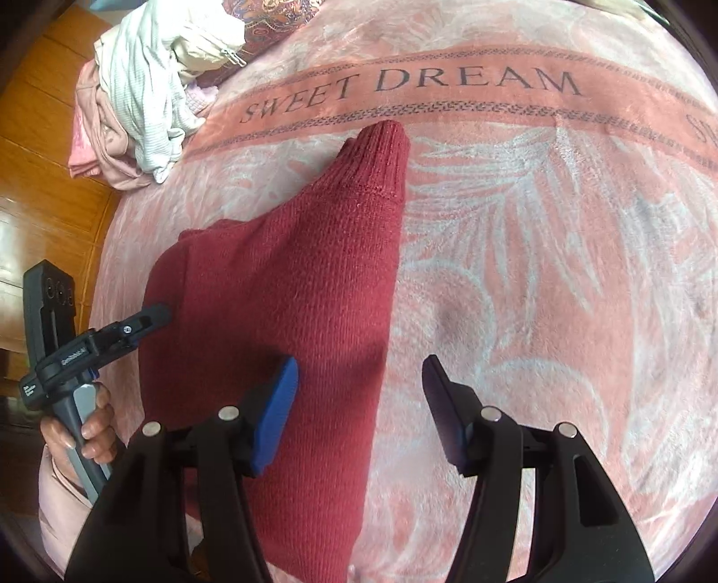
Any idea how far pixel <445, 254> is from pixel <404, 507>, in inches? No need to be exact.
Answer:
7 inches
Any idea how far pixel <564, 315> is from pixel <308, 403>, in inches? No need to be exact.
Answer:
6 inches
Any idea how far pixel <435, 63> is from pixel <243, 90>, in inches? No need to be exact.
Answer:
13 inches
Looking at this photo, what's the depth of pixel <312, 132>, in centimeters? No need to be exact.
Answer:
24 centimeters
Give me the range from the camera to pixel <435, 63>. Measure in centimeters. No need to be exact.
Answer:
20 centimeters
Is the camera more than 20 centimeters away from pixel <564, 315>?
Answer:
nope
